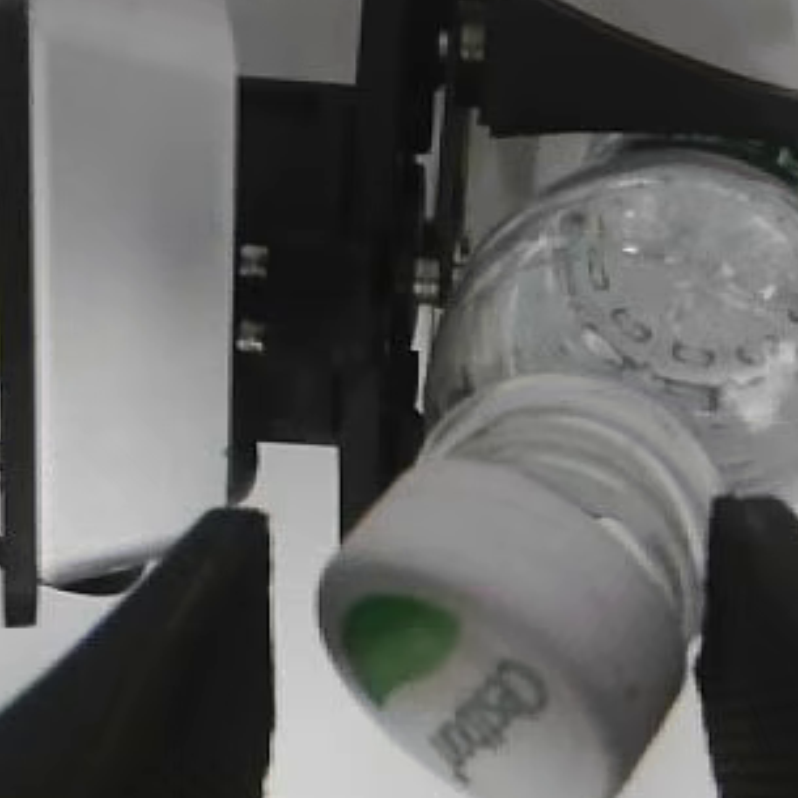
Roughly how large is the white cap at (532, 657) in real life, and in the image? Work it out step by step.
True size: about 3.1 cm
Edges: (357, 526), (648, 745)
Size in the image = sqrt((648 - 357)^2 + (745 - 526)^2) = 364 px
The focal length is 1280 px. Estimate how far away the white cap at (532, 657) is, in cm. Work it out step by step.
Depth = focal length * true size / size in the image = 1280 * 3.1 / 364 = 10.9 cm
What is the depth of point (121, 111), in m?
0.15
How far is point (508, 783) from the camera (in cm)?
11.4
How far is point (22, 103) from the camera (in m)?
0.15
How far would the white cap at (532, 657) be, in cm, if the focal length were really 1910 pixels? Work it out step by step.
Depth = focal length * true size / size in the image = 1910 * 3.1 / 364 = 16.3 cm
